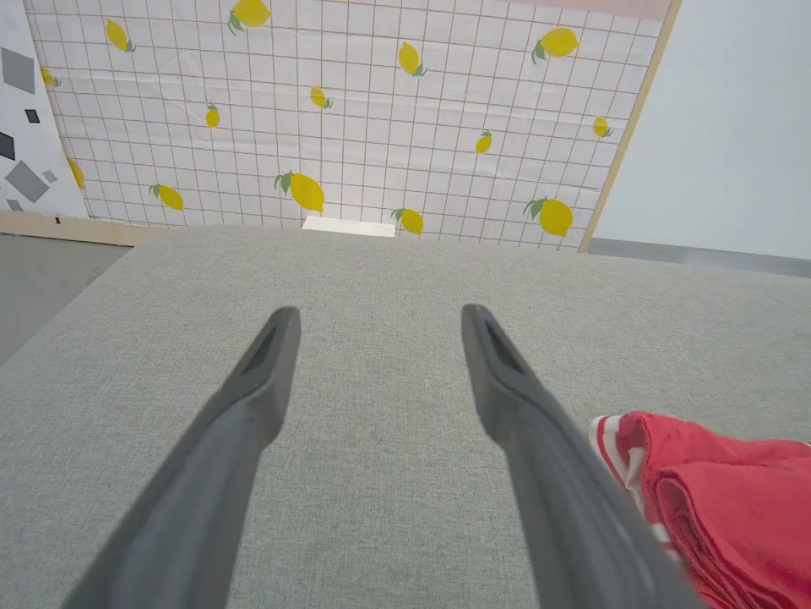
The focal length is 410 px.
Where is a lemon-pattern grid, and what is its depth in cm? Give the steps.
Position in the image: (422, 115)
Endpoints: (49, 97), (625, 130)
Size in the image = sqrt((625 - 49)^2 + (130 - 97)^2) = 577 px
Real size ≈ 126.8 cm
Depth = focal length * real size / size in the image = 410 * 126.8 / 577 = 90.1 cm
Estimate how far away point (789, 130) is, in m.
0.992
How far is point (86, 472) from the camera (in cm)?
22.9
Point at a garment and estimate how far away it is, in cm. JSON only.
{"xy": [775, 512], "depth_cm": 19.1}
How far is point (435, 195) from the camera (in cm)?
97.2
